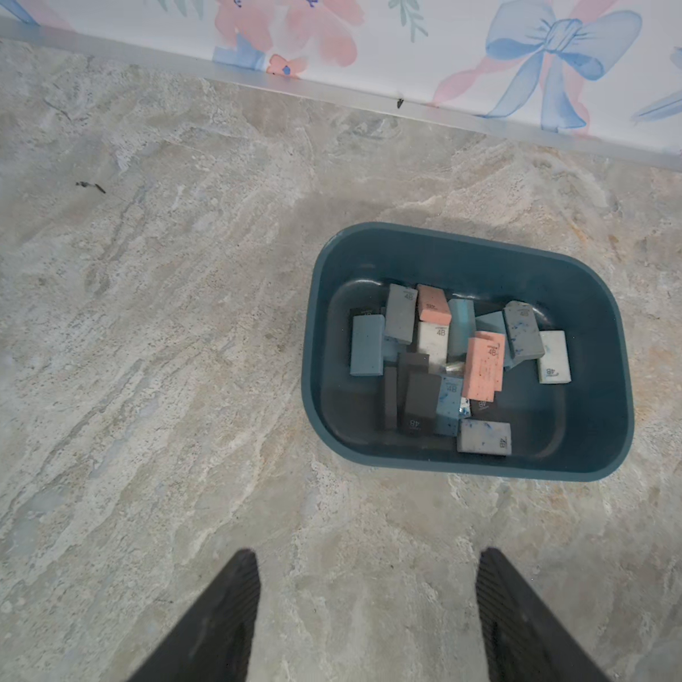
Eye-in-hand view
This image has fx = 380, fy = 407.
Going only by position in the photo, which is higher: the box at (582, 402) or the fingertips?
the box at (582, 402)

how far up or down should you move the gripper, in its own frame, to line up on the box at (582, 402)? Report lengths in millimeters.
98 down

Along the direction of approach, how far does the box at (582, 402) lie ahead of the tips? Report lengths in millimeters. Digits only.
207

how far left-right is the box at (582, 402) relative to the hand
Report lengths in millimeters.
179 to the right

